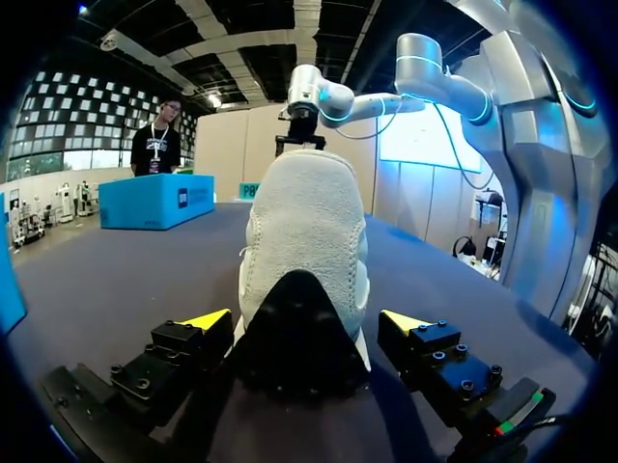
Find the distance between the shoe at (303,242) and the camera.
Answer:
3 in
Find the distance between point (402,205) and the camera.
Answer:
86 in
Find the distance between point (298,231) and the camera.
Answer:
3 in
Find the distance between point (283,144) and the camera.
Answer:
20 in
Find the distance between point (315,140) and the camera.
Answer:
20 in
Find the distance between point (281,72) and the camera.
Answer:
161 in
